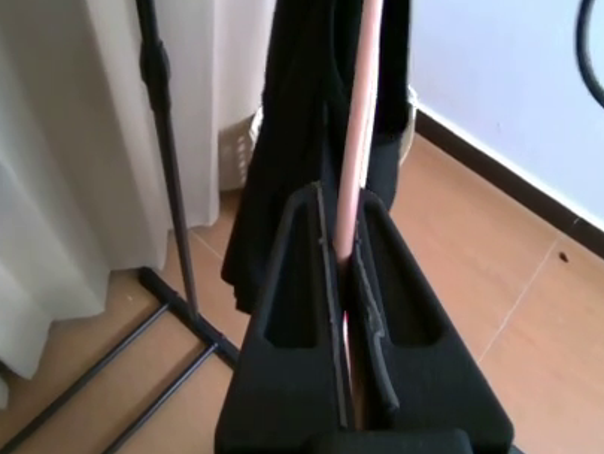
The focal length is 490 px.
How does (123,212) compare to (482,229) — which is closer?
(123,212)

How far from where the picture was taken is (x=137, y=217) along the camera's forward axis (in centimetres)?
106.0

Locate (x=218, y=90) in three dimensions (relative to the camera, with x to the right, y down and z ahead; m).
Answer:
(-0.182, -0.295, 1.046)

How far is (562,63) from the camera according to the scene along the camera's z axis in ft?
4.202

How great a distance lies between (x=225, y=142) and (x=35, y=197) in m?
0.573

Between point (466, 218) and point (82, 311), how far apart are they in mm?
1138

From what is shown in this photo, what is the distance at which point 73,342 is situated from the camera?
3.849 ft

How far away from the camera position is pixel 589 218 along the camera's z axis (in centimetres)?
149.3

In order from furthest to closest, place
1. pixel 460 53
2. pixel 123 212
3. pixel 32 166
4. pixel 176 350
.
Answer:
pixel 460 53, pixel 176 350, pixel 123 212, pixel 32 166

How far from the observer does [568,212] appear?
4.967 ft

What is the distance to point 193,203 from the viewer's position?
1.277 m

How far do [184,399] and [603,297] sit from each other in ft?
4.014

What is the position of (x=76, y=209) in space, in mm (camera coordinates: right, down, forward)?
(-456, -35, 975)

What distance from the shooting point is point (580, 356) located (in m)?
1.331

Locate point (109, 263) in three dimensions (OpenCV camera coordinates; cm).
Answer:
(-48.5, 9.2, 121.5)

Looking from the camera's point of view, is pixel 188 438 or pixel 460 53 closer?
pixel 188 438

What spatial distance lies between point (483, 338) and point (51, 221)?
1.093 metres

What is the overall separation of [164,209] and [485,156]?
1036 mm

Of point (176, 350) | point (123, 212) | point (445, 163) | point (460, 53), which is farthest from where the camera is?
point (445, 163)

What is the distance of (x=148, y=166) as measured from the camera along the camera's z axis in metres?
1.045

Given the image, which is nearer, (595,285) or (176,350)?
(176,350)

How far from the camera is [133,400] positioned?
112.0 cm

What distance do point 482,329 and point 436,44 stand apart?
85.8cm
